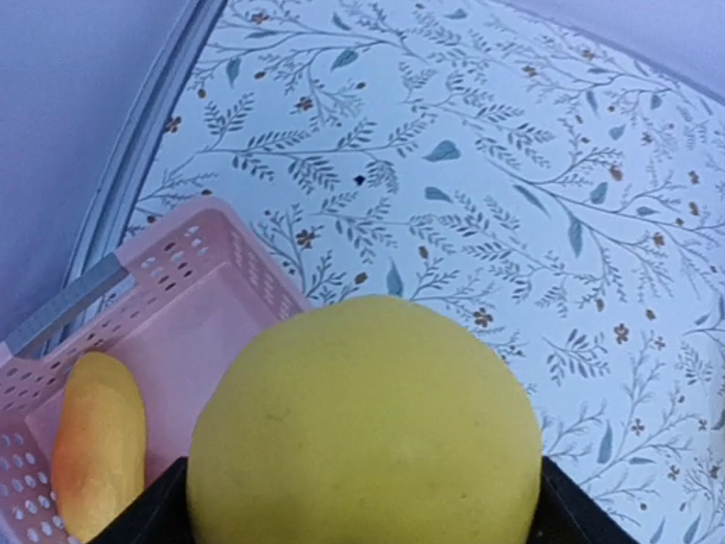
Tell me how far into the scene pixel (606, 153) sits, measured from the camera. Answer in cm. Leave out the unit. 39.9
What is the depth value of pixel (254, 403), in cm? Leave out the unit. 7.1
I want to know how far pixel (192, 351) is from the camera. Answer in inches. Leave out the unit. 11.6
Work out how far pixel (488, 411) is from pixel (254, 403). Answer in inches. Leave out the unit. 1.5
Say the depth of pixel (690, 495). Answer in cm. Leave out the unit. 32.1
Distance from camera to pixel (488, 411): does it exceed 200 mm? No
